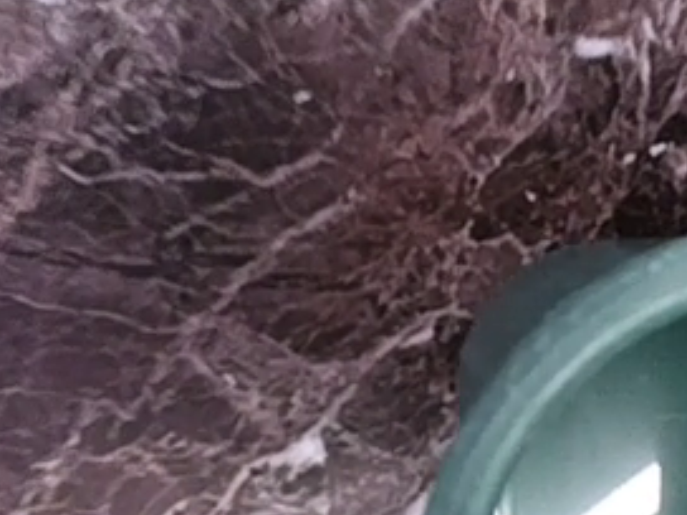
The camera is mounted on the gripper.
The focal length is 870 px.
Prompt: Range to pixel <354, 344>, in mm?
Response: 162

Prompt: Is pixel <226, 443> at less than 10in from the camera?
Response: Yes

